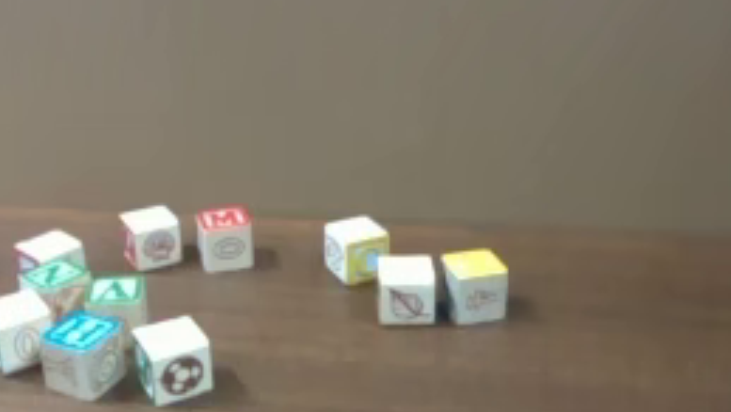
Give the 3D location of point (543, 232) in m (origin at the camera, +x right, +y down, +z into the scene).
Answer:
(0.119, 0.018, 0.623)

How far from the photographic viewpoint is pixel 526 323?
1.690 feet

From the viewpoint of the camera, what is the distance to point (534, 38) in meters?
0.59

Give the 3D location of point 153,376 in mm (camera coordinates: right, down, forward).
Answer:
(-102, 82, 433)

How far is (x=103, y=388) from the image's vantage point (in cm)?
44.5

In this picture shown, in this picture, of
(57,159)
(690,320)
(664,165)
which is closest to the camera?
(690,320)

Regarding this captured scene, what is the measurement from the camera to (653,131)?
1.977ft

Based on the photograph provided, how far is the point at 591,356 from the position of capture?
18.96 inches

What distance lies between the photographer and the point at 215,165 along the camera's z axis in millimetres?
643

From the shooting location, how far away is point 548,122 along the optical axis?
1.991 feet

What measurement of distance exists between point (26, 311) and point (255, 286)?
5.53 inches

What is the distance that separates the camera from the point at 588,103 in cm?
59.9

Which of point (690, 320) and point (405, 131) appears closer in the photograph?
point (690, 320)

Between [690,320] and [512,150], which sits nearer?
[690,320]

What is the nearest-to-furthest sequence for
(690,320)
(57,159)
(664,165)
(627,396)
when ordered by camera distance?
(627,396)
(690,320)
(664,165)
(57,159)

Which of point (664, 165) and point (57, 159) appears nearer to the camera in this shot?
point (664, 165)

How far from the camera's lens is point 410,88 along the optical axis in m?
0.61

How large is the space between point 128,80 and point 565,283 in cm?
32.0

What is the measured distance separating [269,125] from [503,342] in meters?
0.23

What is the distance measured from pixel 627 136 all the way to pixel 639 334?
155 mm

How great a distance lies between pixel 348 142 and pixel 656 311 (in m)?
0.23

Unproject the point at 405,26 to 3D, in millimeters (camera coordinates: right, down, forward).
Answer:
(24, -114, 592)

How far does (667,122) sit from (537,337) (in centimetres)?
18.9
